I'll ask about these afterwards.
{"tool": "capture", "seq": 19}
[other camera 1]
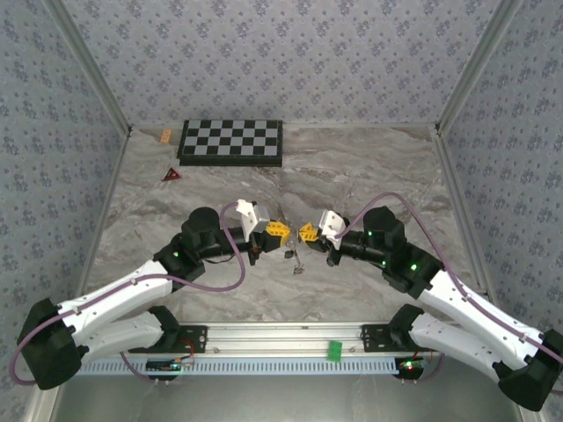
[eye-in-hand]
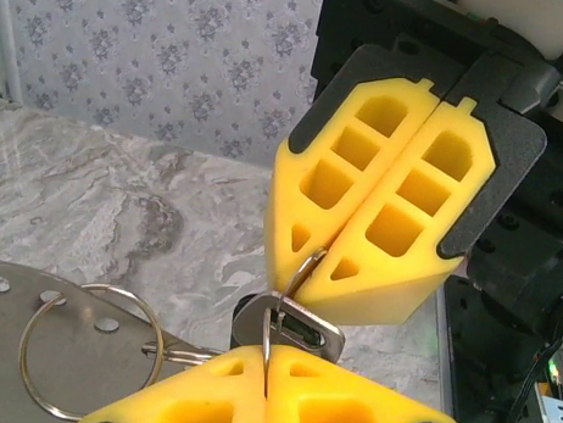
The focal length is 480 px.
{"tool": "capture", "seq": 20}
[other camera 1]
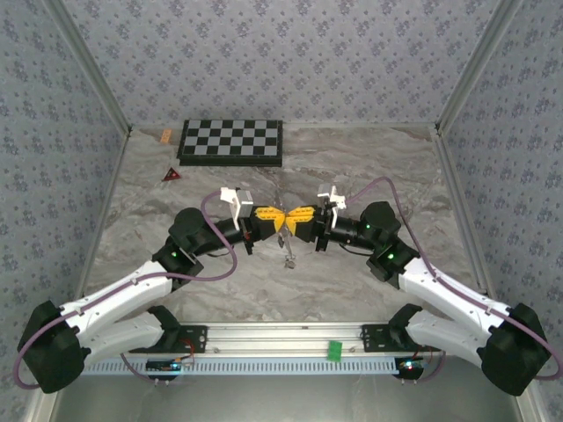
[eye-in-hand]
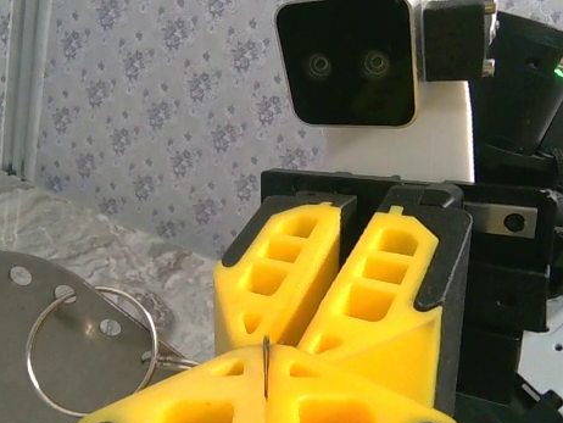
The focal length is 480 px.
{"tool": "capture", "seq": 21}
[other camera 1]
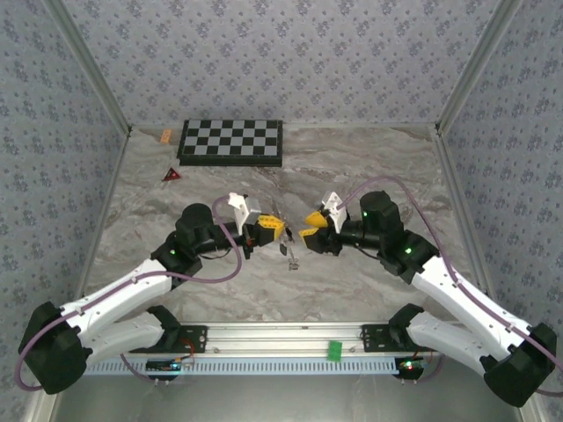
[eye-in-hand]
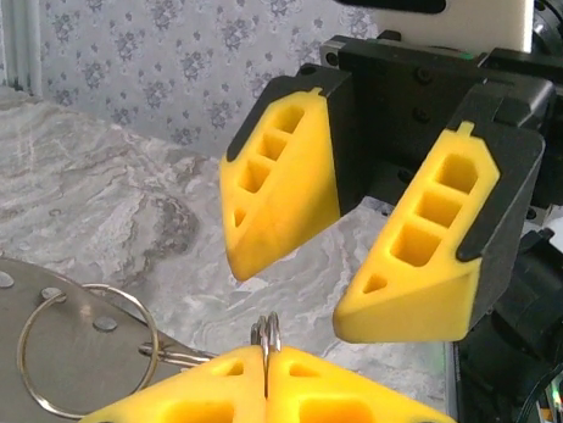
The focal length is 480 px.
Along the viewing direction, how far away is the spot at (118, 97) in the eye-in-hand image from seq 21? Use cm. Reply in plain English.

79.4 cm from the camera.

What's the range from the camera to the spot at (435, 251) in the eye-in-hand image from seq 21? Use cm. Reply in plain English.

I'd estimate 11.9 cm.

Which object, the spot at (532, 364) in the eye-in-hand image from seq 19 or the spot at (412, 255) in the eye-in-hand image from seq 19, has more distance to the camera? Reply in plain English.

The spot at (532, 364) in the eye-in-hand image from seq 19 is farther.

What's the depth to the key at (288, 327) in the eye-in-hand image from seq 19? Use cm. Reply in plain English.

10.9 cm.

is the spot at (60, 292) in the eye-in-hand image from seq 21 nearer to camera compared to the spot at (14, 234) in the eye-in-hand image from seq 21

Yes.

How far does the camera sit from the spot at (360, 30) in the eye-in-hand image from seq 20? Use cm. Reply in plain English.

Maybe 13.9 cm.

